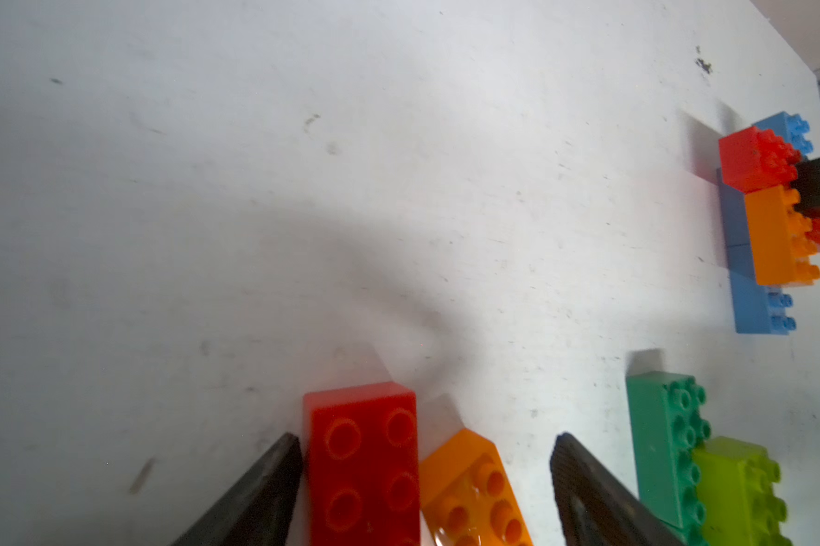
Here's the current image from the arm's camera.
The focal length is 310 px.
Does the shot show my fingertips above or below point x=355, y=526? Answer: In the shot, the fingertips are above point x=355, y=526.
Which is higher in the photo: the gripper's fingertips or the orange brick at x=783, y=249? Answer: In the photo, the orange brick at x=783, y=249 appears higher than the gripper's fingertips.
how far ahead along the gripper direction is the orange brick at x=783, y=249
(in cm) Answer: 13.1 centimetres forward.
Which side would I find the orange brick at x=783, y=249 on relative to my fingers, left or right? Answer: For the orange brick at x=783, y=249, it's right.
